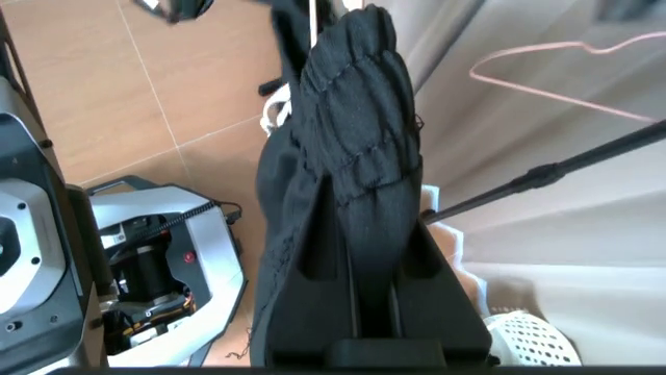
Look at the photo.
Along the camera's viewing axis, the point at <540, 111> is 73.5 cm out.
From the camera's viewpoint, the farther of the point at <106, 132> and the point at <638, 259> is the point at <106, 132>.
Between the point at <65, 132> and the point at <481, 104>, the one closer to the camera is the point at <481, 104>.
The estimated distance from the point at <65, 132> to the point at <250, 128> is 65.2 cm.
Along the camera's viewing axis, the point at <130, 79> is 125.9 cm out.
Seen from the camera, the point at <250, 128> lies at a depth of 130.0 cm.
